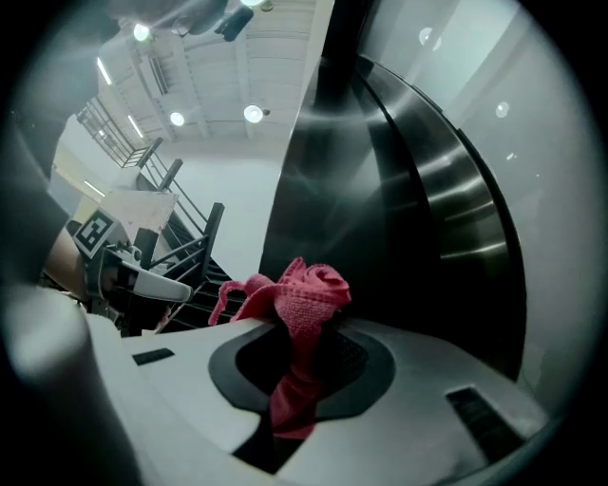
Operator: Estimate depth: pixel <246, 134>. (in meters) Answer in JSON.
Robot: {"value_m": 4.02}
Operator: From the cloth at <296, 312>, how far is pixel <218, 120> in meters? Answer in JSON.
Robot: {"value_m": 5.95}
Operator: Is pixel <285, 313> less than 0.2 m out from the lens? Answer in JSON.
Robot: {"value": true}
